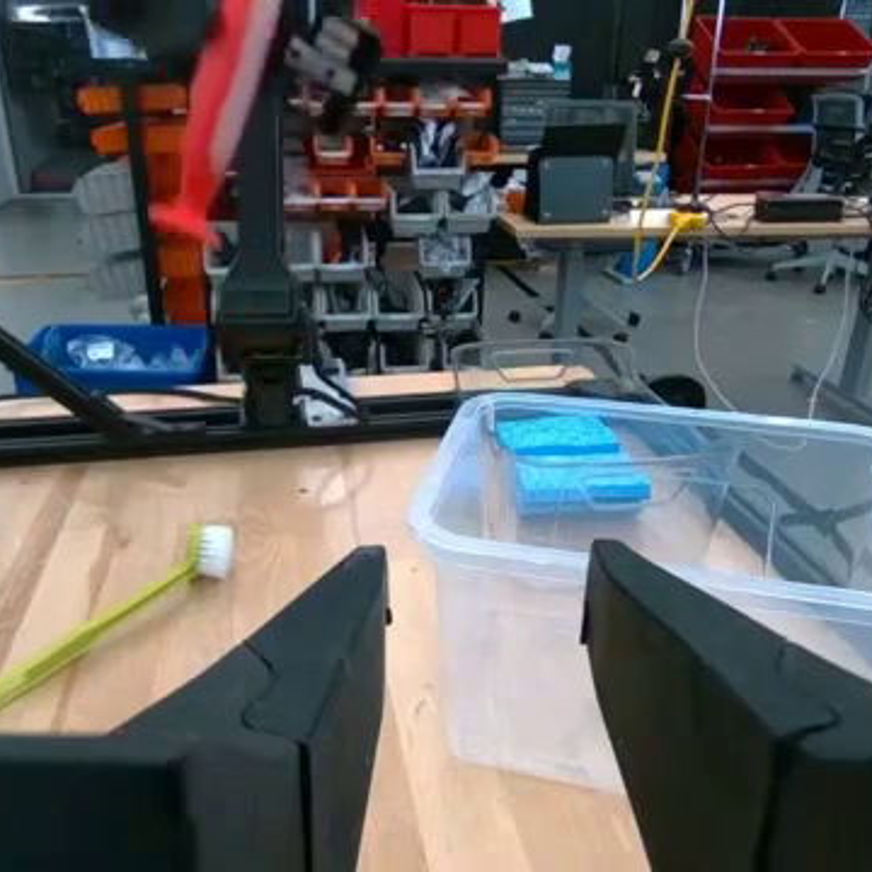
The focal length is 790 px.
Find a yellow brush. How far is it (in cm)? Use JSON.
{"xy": [209, 560], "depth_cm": 56.9}
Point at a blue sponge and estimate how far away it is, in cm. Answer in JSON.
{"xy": [558, 434], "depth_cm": 49.8}
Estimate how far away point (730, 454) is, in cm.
47.7
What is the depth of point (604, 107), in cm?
235.7
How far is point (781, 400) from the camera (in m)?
2.982
